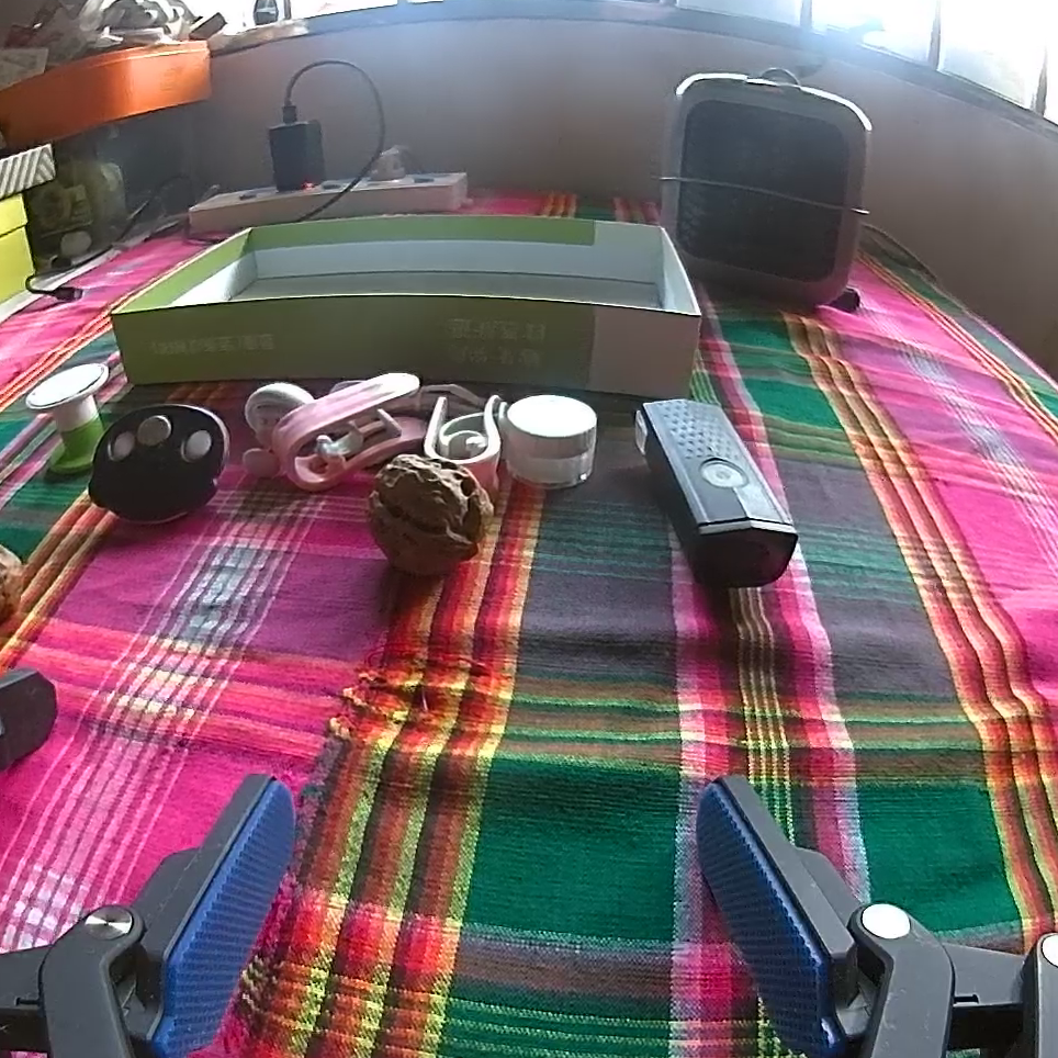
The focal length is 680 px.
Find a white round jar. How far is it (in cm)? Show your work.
Location: (549, 437)
Edge pixels: (502, 442), (596, 442)
Size in the image = 596 - 502 = 94 px
Actual size ~ 2.7 cm
Depth = focal length * actual size / size in the image = 680 * 2.7 / 94 = 19.5 cm
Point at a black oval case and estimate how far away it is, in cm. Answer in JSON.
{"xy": [159, 460], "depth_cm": 18.4}
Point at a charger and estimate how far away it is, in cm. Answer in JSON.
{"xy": [295, 156], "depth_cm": 48.6}
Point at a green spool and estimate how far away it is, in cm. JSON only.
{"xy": [76, 420], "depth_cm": 20.6}
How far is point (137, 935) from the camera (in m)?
0.066
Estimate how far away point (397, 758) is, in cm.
13.1
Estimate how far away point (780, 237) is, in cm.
30.7
